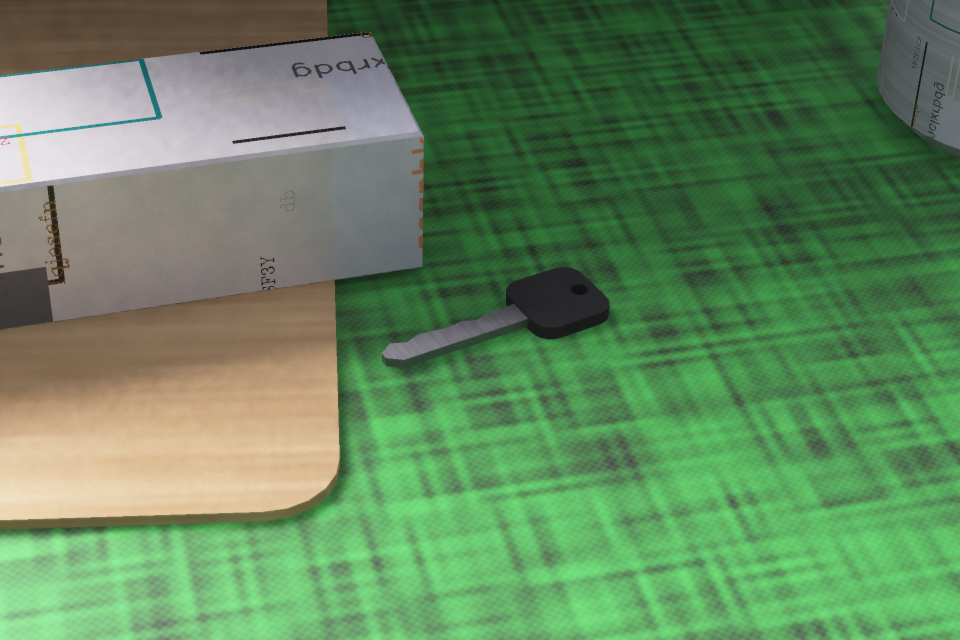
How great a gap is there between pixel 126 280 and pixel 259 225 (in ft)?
0.100

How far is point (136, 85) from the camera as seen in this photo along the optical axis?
0.436m

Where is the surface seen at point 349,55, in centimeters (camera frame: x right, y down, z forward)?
(-2.9, -6.0, 44.9)

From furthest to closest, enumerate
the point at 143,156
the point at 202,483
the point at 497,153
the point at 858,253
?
the point at 497,153 → the point at 858,253 → the point at 143,156 → the point at 202,483

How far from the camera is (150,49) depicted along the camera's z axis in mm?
521

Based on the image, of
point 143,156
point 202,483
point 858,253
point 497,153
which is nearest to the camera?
point 202,483

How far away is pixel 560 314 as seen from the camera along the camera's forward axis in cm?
43.2

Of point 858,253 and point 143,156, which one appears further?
point 858,253

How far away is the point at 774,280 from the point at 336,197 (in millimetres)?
101

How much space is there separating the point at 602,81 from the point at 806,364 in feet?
0.406

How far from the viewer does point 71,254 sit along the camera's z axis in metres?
0.416

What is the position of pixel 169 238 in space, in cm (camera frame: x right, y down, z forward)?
(-6.6, -1.7, 42.1)

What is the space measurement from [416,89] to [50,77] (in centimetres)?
10.8

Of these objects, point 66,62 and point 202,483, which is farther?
point 66,62

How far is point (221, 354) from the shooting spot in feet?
1.374

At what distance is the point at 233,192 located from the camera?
419 millimetres

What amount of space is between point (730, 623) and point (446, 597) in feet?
0.171

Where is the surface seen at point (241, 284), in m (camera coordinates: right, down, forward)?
(-0.052, -0.008, 0.433)

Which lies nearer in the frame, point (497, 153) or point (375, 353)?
point (375, 353)

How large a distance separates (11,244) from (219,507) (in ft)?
0.248

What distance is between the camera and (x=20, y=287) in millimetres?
418

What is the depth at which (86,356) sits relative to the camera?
417 millimetres

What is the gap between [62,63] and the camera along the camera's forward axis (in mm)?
514
